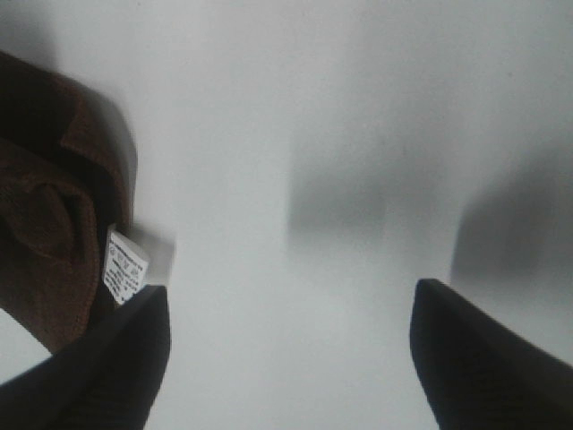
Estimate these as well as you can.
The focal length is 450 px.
For this image, is the camera closer to the towel located at [45, 225] or not, when compared with the surface at [311, 285]? Format: JSON
=> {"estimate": false}
Where along the depth axis is the label located at [126, 263], counting from the camera? In cm, please. Format: JSON
=> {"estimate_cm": 20.0}
Please report the distance between the lens and the surface at [430, 250]. In cm, please. Format: JSON
=> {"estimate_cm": 14.4}
Give the 3D distance separating the towel located at [45, 225] and the label located at [126, 263]. In cm, please. Format: JSON
=> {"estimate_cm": 5.4}
